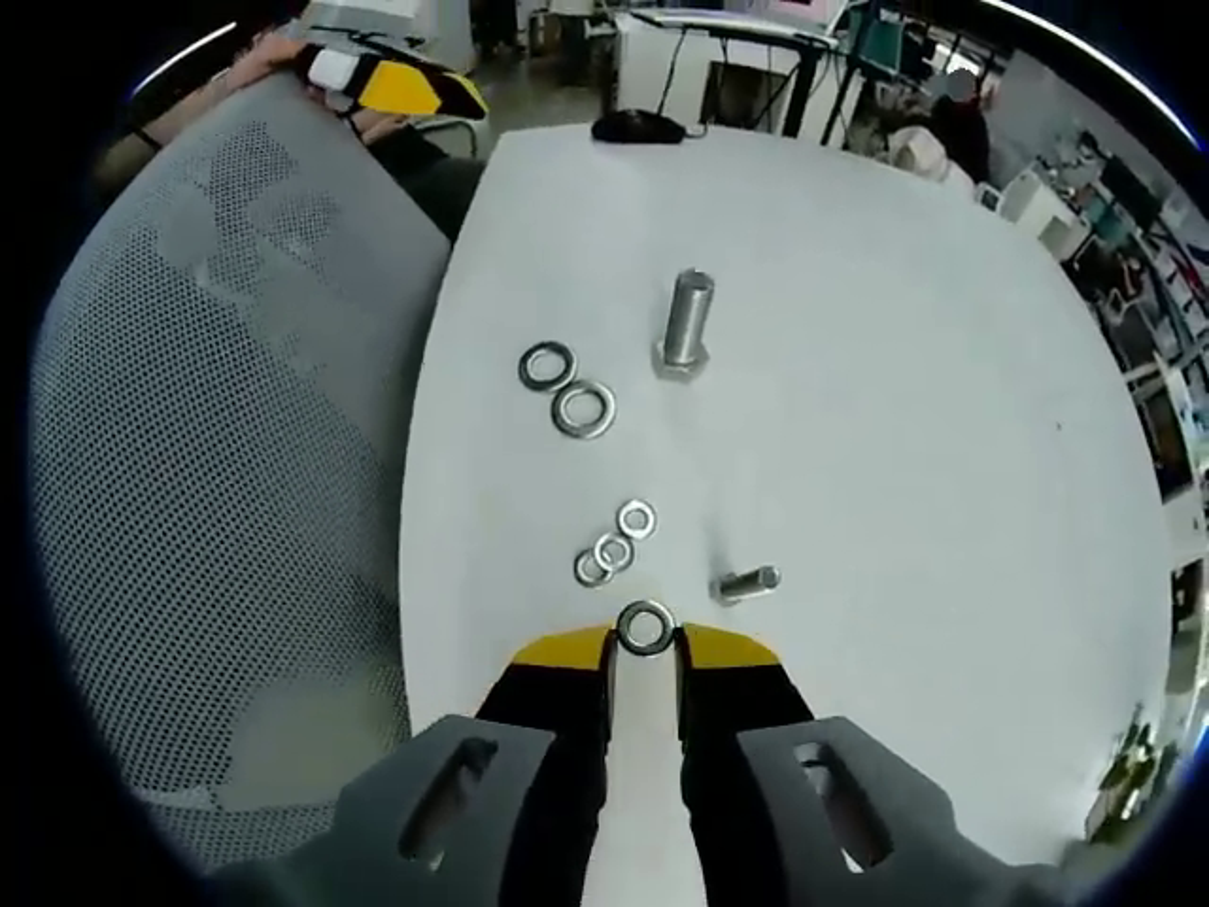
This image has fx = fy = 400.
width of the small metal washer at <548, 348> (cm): 4
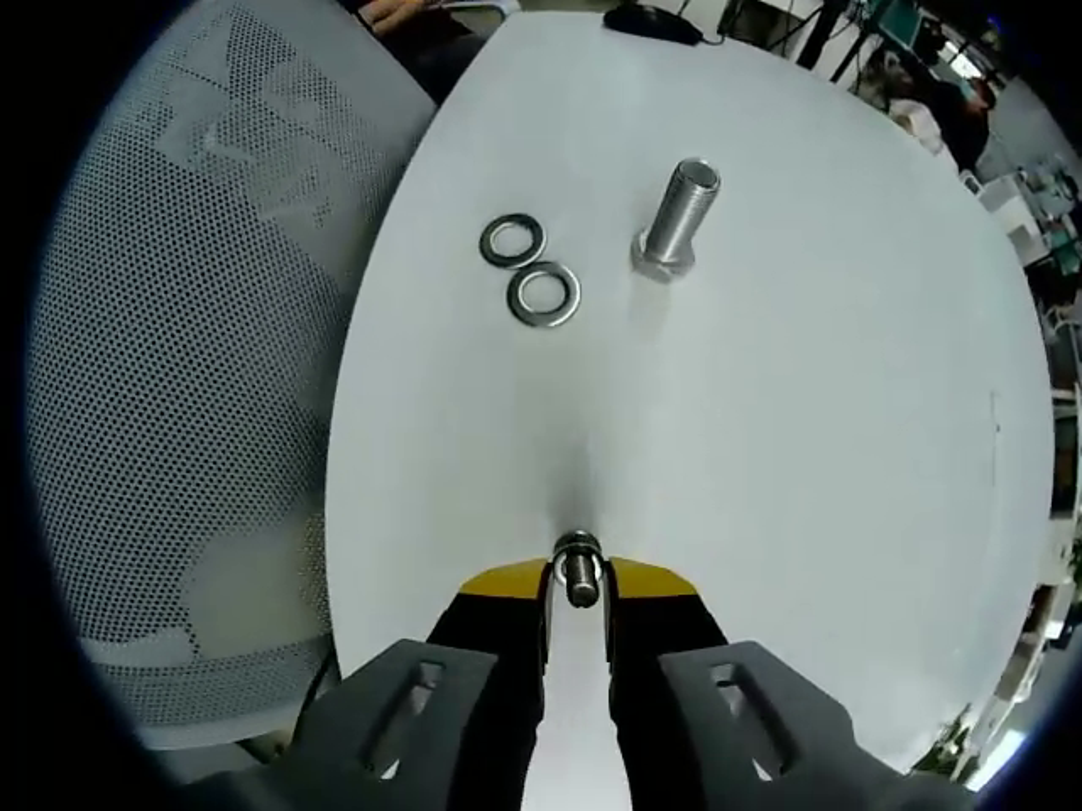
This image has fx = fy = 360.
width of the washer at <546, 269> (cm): 4
